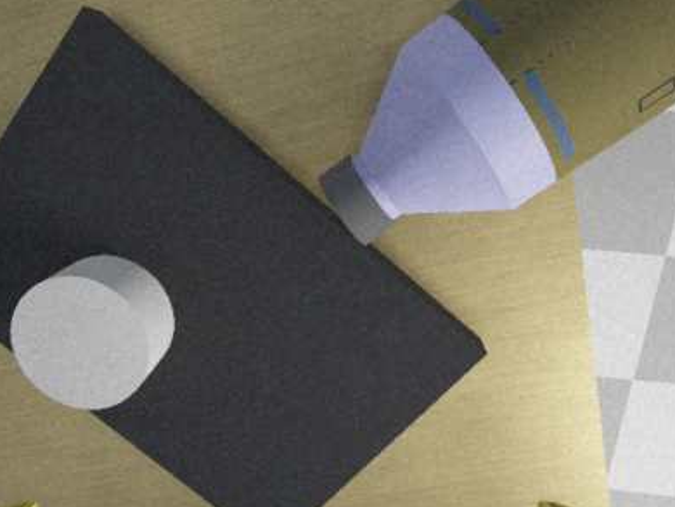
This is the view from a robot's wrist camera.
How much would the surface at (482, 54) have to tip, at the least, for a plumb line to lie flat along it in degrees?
59 degrees

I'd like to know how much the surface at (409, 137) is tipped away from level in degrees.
40 degrees

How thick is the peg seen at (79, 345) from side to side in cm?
5.5 centimetres

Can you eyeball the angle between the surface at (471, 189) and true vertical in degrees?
44 degrees

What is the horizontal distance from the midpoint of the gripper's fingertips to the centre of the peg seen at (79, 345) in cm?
9.3 centimetres

